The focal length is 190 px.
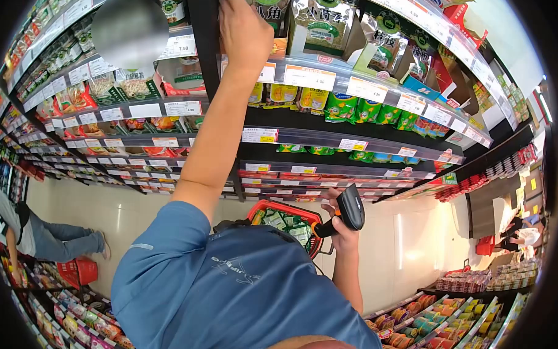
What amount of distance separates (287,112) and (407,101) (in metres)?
0.352

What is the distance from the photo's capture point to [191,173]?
289 mm

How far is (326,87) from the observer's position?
32.4 centimetres

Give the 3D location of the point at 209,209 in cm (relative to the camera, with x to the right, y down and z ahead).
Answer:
(-12.3, 6.3, 31.6)

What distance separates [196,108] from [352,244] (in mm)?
466

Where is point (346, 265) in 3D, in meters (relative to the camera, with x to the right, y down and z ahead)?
(0.162, 0.216, 0.388)

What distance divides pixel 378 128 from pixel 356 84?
37.1cm

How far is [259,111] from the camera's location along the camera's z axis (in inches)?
21.12

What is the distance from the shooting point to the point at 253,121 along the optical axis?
552 mm

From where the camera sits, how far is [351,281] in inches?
15.16

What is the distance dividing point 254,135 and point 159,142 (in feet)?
1.061

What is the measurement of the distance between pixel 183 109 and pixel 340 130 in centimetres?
50.5

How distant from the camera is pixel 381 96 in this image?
332 mm

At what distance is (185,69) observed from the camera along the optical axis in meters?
0.363

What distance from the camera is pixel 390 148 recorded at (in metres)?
0.757

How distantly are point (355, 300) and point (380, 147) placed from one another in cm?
62.7

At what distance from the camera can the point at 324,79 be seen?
312 millimetres

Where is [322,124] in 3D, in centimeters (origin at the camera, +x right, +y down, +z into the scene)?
(14.1, -16.1, 58.6)
